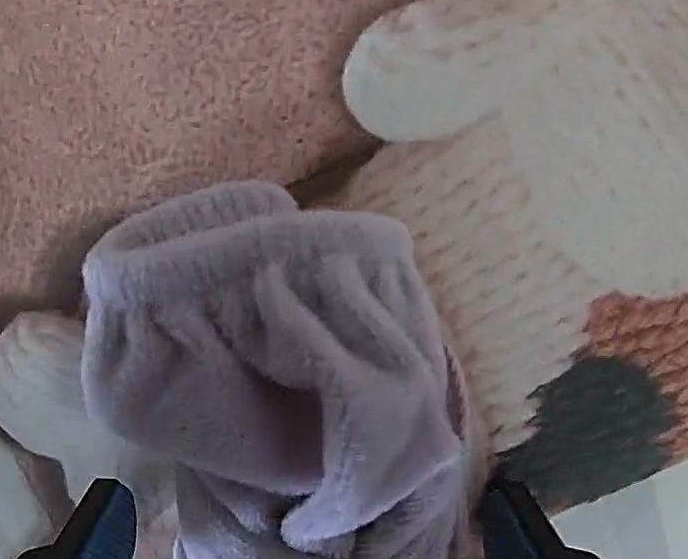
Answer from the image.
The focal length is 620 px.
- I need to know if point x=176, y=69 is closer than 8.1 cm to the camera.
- No.
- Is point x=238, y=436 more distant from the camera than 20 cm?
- No.
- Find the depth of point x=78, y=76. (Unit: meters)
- Close to 0.102 m.
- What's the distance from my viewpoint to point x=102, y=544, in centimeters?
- That's 8.9 cm.
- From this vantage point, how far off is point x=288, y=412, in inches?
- Estimated at 3.5 in.
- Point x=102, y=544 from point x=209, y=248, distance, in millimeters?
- 52 mm or so.
